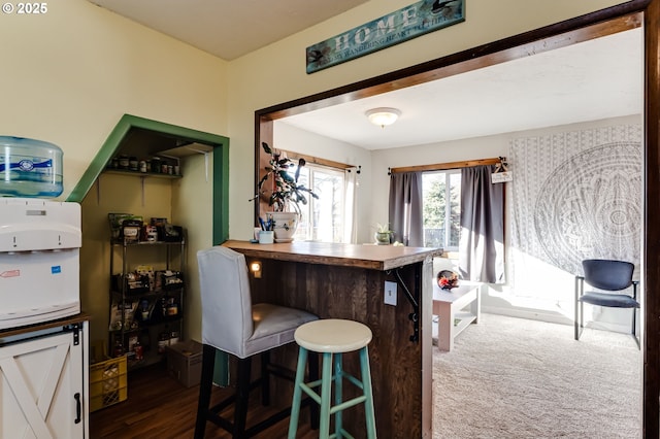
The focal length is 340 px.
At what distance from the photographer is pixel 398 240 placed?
555 centimetres

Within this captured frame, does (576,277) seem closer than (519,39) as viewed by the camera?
No

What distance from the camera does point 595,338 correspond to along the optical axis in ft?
12.3

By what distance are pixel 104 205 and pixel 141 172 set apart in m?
0.40

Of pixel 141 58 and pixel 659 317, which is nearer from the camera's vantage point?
pixel 659 317

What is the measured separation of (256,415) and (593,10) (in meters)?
2.74

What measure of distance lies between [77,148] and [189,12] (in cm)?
104

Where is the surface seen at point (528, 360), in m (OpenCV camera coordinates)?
(1.89, 1.34, 3.19)

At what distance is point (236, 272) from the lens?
1610 millimetres

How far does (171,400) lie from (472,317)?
351cm

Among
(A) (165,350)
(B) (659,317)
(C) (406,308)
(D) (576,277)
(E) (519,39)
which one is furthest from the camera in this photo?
(D) (576,277)

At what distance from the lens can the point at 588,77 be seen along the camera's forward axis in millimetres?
2883

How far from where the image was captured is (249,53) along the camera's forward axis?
2.53 metres

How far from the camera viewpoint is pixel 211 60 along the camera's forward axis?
2.57 metres

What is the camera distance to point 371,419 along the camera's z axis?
1.49 m

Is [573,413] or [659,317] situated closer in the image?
[659,317]

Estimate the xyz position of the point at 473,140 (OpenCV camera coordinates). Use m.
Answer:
(2.12, -1.16, 4.94)

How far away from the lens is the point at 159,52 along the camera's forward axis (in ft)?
7.37

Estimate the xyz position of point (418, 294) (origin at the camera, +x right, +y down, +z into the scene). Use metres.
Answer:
(0.44, 0.37, 1.68)

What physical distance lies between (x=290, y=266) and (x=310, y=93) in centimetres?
115

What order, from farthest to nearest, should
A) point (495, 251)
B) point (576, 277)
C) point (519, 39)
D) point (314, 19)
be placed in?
point (495, 251), point (576, 277), point (314, 19), point (519, 39)

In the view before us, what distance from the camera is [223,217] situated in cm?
264

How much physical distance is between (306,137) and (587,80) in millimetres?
3048
